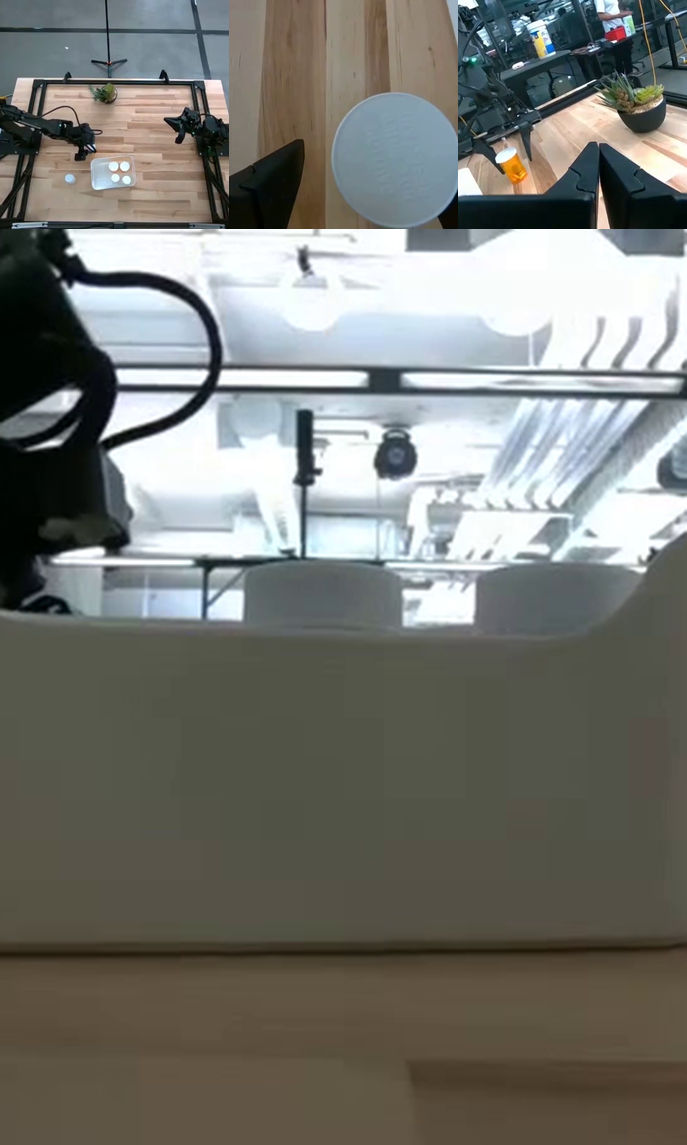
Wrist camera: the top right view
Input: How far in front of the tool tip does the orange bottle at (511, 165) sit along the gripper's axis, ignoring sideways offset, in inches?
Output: 10.4 inches.
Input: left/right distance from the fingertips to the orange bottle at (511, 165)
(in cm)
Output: 15.5 centimeters to the left.
